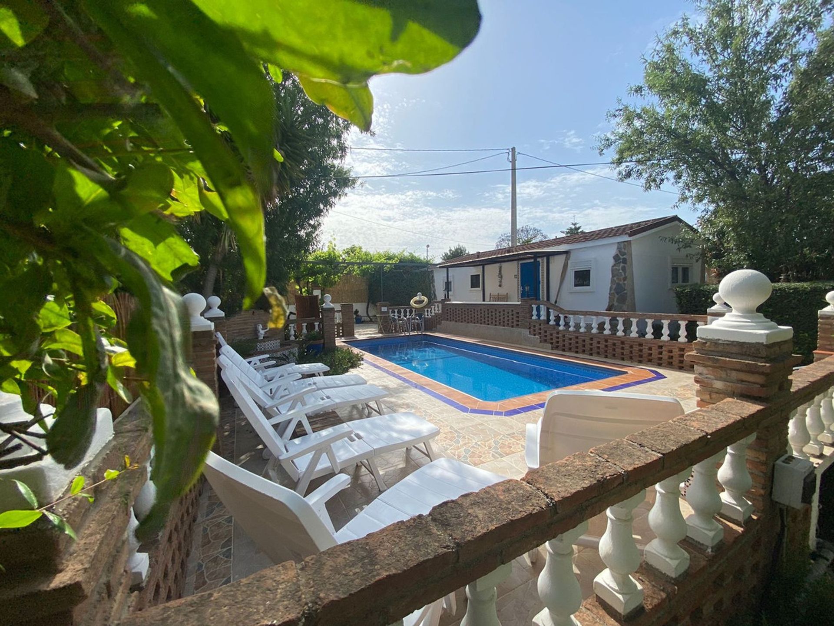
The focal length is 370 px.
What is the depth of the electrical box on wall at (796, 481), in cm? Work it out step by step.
Opposite edges: (793, 455), (793, 508)
Real size ≈ 30.7 cm
Size in pixels = 508 - 455 = 53 px
Depth = focal length · real size / size in pixels = 370 · 30.7 / 53 = 214.3 cm
